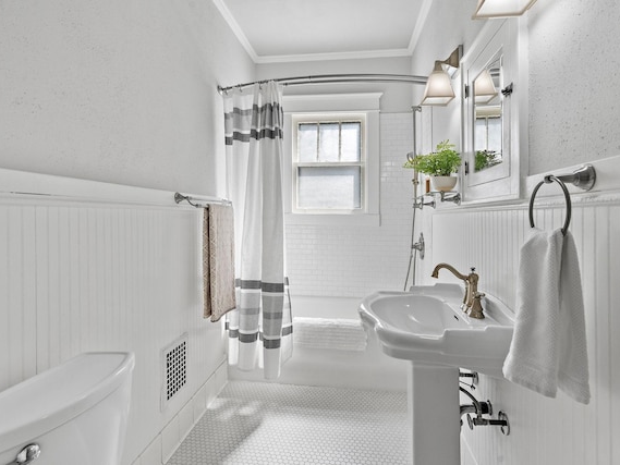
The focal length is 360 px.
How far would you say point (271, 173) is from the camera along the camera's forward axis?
237cm

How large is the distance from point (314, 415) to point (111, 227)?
170cm

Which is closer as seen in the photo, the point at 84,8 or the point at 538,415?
the point at 538,415

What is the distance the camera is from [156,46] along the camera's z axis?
1777 millimetres

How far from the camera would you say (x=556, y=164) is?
100 cm

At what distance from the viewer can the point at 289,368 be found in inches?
107

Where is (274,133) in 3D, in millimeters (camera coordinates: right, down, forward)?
(-235, -654, 2372)

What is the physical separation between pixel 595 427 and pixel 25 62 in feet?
5.94

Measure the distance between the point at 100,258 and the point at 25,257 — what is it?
12.2 inches

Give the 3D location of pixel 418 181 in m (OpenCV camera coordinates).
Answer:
(0.79, -0.37, 2.59)

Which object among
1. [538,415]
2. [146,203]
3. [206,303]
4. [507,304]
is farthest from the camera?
[206,303]

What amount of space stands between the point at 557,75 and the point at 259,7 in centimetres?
216

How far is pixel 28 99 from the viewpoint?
1.11m

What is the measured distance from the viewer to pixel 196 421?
2223mm

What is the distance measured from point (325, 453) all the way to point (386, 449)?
0.35m

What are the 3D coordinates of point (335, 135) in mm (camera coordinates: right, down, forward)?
(226, -868, 3206)

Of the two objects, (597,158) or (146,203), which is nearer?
(597,158)

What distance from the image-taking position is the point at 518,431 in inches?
47.8

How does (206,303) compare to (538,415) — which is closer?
(538,415)

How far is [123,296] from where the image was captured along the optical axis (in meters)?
1.52

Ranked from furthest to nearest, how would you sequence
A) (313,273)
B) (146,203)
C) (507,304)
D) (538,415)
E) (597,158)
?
(313,273) → (146,203) → (507,304) → (538,415) → (597,158)

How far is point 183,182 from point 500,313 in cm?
170

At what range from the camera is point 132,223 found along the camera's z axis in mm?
1566
